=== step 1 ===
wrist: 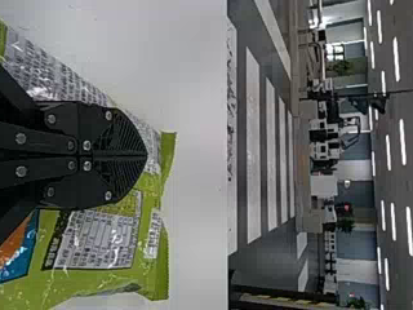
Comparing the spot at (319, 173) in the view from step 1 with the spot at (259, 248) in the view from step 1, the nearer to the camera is the spot at (259, 248) in the view from step 1.
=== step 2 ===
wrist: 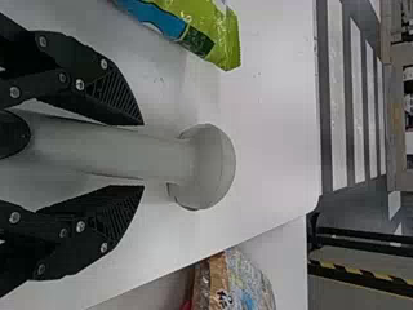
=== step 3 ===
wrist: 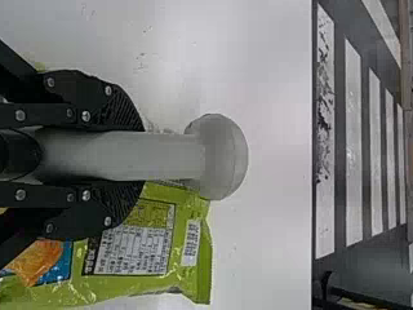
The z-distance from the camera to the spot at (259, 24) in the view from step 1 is 385 cm.
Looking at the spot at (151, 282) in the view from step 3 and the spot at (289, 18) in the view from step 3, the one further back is the spot at (289, 18) in the view from step 3.
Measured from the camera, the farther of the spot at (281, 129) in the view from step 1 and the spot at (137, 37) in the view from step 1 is the spot at (281, 129) in the view from step 1.
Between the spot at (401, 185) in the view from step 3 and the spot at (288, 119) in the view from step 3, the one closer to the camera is the spot at (288, 119) in the view from step 3.
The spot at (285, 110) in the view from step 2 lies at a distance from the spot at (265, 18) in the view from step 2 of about 14 cm.
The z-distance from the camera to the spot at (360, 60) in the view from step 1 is 1244 cm.
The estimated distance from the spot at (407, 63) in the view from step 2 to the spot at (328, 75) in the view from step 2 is 400 cm.
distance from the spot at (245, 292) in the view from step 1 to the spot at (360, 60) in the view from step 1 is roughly 1338 cm
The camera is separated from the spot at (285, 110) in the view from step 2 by 44 cm.
